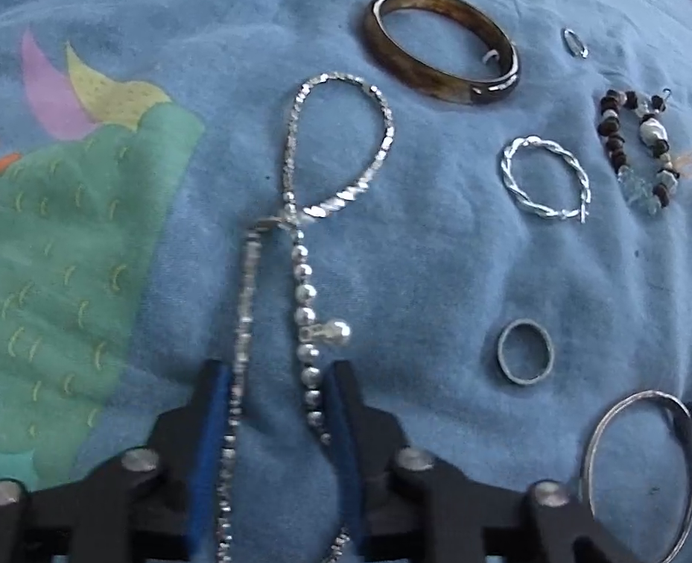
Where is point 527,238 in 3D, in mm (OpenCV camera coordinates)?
(63, -14, 149)

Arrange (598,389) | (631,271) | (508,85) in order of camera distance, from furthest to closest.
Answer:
(508,85) > (631,271) > (598,389)

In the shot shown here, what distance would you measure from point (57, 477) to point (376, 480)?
0.248 feet

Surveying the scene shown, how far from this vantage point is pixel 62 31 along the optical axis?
0.145 m

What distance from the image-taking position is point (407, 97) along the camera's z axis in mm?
164

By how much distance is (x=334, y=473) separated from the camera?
10.6 cm

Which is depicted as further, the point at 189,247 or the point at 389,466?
the point at 189,247

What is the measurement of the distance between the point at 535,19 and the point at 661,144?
0.102 metres

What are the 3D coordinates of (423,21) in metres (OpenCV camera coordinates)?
(0.041, -0.121, 0.191)

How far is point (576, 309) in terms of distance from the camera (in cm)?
14.2

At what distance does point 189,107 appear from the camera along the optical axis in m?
0.139

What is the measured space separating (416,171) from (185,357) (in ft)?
0.307

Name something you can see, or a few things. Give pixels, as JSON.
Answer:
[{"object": "silver necklace", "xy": [284, 214]}, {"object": "bangle", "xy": [638, 475]}]

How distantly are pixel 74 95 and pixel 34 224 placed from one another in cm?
5.5

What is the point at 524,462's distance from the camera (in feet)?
0.386

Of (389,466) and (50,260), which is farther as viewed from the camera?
(50,260)

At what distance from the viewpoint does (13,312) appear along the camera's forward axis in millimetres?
102

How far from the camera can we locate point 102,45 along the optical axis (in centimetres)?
14.6
